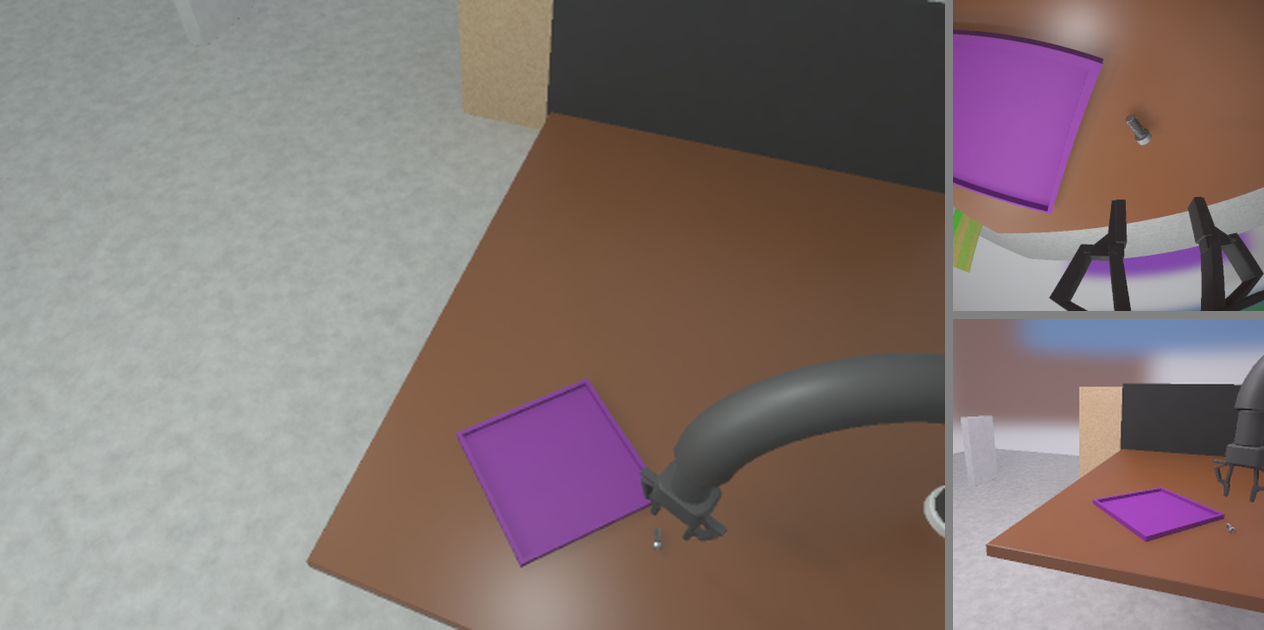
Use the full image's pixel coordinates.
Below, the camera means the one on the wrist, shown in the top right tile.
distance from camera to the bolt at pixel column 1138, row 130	166 millimeters
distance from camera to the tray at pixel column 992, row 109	157 millimeters
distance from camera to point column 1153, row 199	280 millimeters
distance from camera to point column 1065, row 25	109 millimeters
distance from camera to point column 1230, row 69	127 millimeters
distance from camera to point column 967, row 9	85 millimeters
